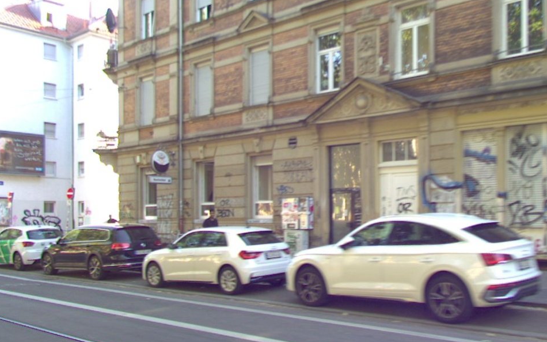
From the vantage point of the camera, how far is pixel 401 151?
1835cm

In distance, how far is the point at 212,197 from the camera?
2620 centimetres

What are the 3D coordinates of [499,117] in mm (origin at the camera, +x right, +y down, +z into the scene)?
(5851, -1354, 14636)

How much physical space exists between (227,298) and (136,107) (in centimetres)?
1588

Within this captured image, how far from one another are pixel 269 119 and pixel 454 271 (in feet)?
41.7

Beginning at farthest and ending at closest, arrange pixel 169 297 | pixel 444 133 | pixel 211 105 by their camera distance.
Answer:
pixel 211 105 > pixel 444 133 > pixel 169 297

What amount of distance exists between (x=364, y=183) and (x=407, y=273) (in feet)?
27.9

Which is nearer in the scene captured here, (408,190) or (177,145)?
(408,190)

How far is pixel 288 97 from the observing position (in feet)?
65.0

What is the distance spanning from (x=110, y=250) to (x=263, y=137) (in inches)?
281

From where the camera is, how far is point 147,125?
2578 centimetres

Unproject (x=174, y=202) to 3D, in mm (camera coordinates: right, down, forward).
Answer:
(-4034, 1260, 23780)

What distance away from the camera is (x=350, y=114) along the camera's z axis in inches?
698

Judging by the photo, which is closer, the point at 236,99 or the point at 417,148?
the point at 417,148

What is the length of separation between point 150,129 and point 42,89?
20341mm

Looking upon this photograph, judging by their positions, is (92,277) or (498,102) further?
(92,277)

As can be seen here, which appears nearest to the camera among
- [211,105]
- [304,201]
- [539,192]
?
[539,192]

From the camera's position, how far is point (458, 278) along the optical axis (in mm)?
8321

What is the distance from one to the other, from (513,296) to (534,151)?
24.1 feet

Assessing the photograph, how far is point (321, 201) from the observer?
60.8 ft

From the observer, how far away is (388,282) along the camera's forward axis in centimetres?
920

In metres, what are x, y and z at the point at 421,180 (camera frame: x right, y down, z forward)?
(4.20, 0.26, 16.07)

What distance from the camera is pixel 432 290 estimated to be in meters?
8.75
